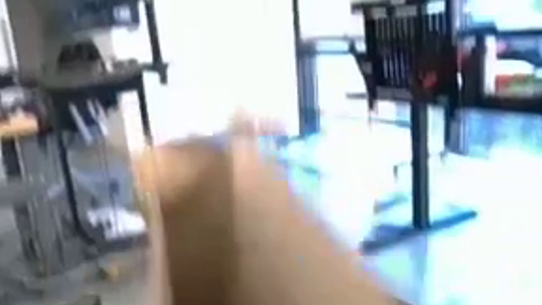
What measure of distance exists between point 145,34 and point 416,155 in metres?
1.538

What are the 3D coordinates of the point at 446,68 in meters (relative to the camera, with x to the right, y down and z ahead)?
(0.671, -0.321, 2.570)

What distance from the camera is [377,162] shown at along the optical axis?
439.3 cm

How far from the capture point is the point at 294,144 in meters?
5.139

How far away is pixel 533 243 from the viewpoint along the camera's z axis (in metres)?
3.132

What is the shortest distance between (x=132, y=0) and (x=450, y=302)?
6.817ft

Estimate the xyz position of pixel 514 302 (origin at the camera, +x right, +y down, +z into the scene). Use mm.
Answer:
(963, 608, 2580)

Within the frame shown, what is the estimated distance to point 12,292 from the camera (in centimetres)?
278.3

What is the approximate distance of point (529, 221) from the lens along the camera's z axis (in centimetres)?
340.2

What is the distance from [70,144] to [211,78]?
1.857 metres

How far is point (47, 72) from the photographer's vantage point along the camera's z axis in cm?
306.3

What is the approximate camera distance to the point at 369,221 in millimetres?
3526

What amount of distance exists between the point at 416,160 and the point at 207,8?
2.325m

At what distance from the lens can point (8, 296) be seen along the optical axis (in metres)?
2.741

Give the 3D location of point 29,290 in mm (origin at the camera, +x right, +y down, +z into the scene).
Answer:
(-1178, 669, 2780)

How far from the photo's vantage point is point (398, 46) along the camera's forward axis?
2.684m
